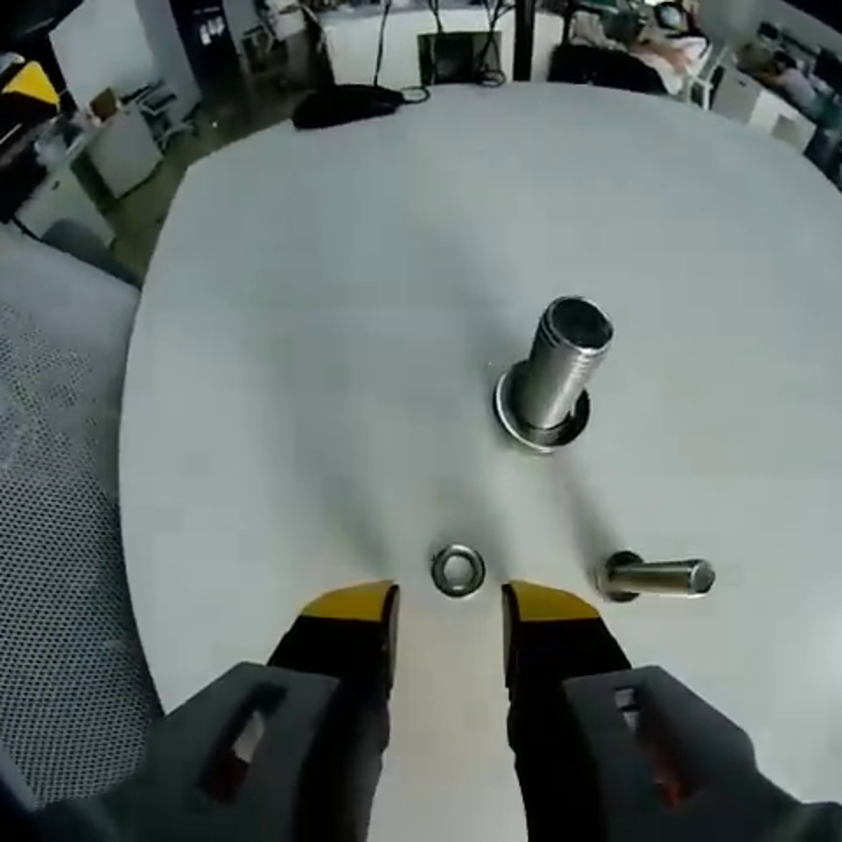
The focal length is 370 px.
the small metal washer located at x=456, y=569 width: 20 mm.
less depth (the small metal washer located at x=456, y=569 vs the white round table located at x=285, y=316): The small metal washer.
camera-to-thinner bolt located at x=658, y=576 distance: 81 mm.
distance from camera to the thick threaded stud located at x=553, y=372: 98 mm.
